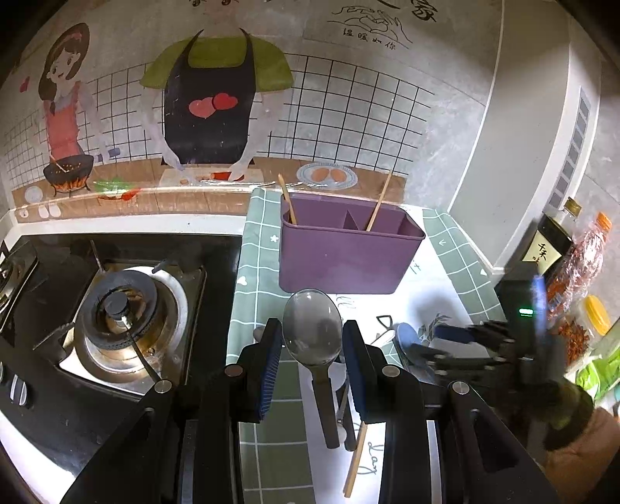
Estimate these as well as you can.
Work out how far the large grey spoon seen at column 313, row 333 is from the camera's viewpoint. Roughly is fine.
5 in

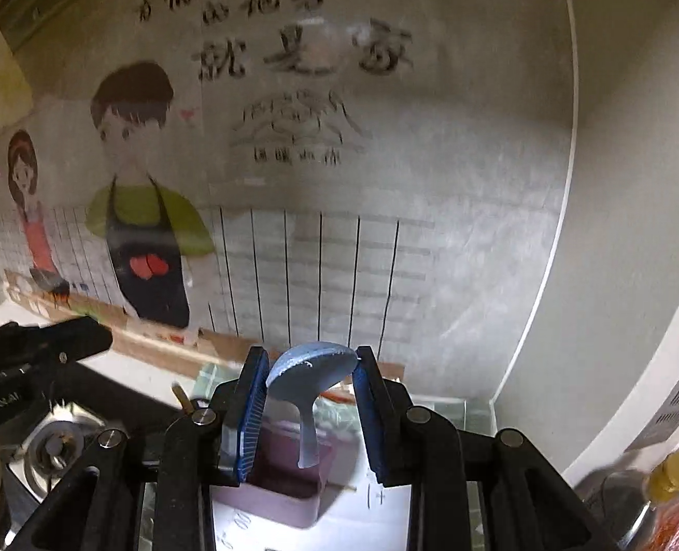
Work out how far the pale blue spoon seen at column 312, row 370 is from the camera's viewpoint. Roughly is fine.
4 in

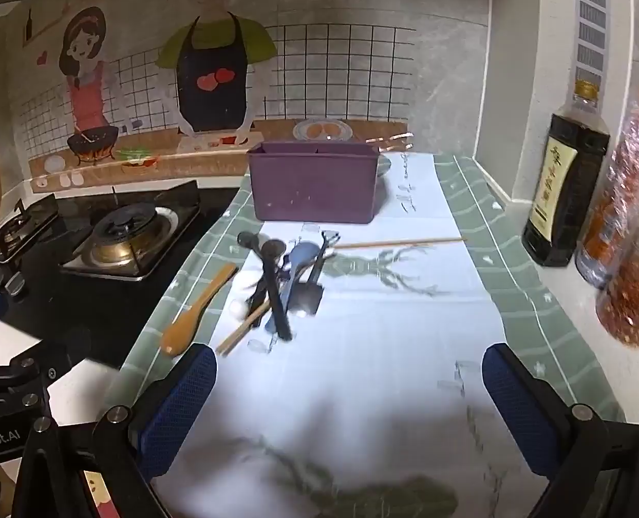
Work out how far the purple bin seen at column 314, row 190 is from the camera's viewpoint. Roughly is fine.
17 in

